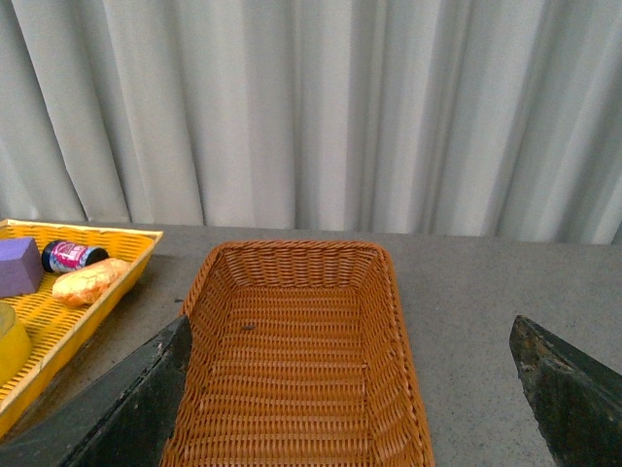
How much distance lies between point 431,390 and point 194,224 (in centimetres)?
52.4

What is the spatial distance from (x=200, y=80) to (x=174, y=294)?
1.106ft

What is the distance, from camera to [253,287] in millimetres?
549

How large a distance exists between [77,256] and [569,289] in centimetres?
72.0

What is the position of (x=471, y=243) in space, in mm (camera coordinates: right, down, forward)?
(286, 10, 689)

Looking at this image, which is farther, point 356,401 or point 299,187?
point 299,187

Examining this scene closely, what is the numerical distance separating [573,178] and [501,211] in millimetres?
124

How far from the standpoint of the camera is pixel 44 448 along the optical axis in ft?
0.20

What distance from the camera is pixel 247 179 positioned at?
26.96 inches

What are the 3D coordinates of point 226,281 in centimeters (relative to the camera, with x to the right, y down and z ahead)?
(-11.5, 5.9, 52.8)

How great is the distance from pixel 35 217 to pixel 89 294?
37.6 centimetres

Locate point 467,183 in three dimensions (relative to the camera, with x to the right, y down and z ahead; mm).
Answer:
(272, -95, 672)

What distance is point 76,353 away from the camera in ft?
1.51

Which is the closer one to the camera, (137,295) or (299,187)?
(137,295)

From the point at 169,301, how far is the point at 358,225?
14.38 inches

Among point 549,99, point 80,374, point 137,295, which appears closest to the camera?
point 80,374

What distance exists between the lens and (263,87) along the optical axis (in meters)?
0.60

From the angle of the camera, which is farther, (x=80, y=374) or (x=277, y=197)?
(x=277, y=197)

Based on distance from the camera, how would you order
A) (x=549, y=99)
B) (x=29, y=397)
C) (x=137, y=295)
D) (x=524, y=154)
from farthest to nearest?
(x=524, y=154), (x=549, y=99), (x=137, y=295), (x=29, y=397)

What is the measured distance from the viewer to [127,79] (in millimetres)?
581

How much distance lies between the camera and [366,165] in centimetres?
68.2

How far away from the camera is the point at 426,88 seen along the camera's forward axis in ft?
1.93

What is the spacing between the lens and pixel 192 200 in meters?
0.72
